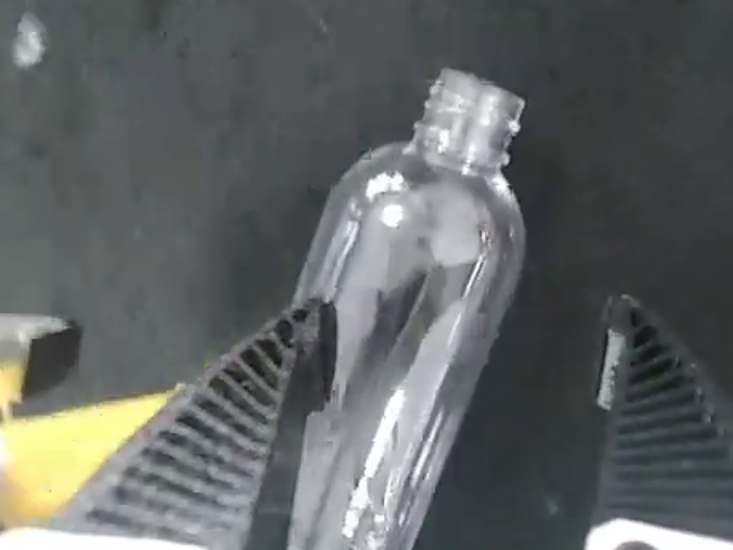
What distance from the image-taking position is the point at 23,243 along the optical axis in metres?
0.209

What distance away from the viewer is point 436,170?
12.2 cm

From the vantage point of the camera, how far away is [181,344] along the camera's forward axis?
193mm

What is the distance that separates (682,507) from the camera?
86 millimetres

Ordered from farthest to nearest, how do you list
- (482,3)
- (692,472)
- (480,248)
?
(482,3) > (480,248) > (692,472)

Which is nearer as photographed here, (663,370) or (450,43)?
(663,370)

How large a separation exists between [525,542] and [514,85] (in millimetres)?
102

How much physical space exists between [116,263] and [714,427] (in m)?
0.154

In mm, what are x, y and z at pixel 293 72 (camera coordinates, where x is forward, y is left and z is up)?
(174, 18, 49)

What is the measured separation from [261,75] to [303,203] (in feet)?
0.109

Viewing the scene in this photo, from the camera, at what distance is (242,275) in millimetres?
184

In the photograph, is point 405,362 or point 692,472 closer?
point 692,472

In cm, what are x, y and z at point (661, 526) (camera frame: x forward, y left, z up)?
(8.3, -3.3, -2.8)

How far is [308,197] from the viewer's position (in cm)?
17.6

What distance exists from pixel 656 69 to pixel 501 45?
0.033 metres

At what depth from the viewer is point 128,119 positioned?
19.2 cm

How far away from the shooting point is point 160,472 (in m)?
0.090

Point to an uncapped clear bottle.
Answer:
(412, 283)
